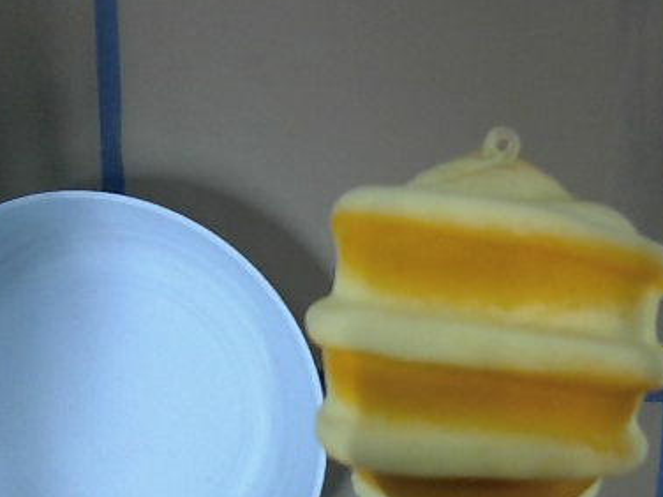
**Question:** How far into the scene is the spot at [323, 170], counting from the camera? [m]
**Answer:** 0.353 m

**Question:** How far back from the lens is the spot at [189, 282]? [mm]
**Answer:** 363 mm

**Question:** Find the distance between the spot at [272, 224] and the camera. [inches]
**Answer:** 14.2 in

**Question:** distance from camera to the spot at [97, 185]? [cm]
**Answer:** 37.0 cm

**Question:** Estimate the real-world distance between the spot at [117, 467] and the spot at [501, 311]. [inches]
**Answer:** 11.9 in

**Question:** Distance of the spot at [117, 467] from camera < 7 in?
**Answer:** No

